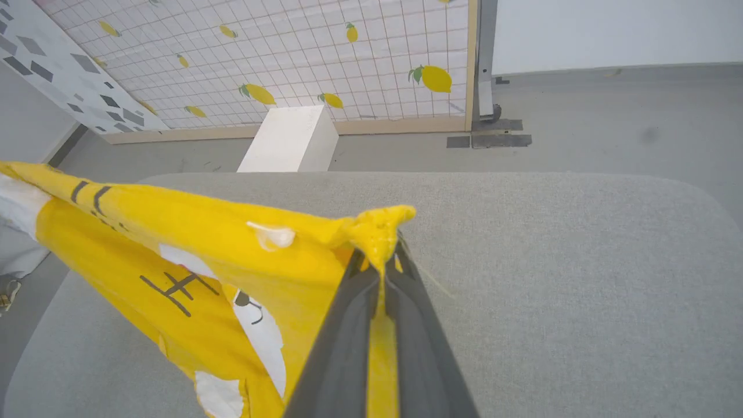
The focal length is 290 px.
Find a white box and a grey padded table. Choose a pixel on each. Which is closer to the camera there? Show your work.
White box: at (290, 139), depth ~ 93.8 cm
Grey padded table: at (551, 278), depth ~ 31.8 cm
Comparison: 31.8 < 93.8
Closer to the camera: grey padded table
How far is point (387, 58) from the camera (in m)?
0.794
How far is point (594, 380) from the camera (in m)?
0.260
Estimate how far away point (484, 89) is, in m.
0.926
